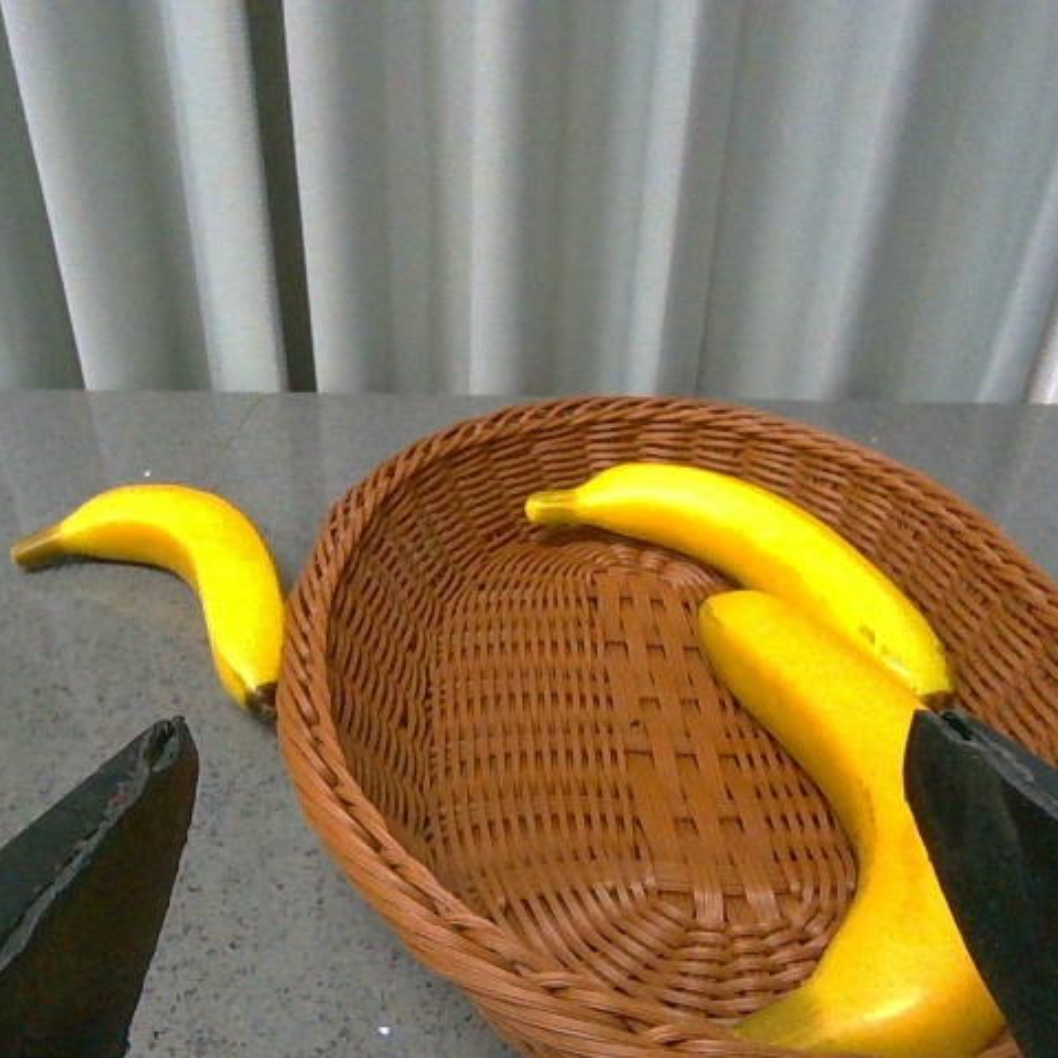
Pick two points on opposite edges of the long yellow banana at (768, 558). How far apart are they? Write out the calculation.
Physical span ≈ 16.1 cm
Edges: (590, 478), (934, 633)
Span in pixels = √((934 - 590)² + (633 - 478)²) = 377 px
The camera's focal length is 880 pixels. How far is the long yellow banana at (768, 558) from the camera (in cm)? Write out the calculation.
Distance from the camera = focal length · physical span / span in pixels = 880 · 16.1 / 377 = 37.6 cm
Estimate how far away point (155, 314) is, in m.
0.663
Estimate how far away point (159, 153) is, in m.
0.614
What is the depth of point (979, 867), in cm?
8.8
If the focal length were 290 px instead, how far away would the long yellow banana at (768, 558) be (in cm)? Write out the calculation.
Distance from the camera = focal length · physical span / span in pixels = 290 · 16.1 / 377 = 12.4 cm
